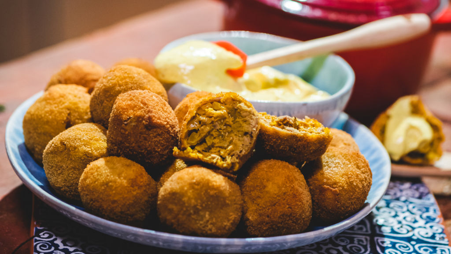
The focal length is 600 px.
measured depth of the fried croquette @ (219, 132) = 0.35 m
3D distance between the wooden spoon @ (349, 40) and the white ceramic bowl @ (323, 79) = 0.04 m
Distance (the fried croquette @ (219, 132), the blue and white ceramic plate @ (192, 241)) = 0.07 m
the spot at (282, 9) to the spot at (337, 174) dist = 0.21 m
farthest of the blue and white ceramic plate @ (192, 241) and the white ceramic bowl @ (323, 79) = The white ceramic bowl
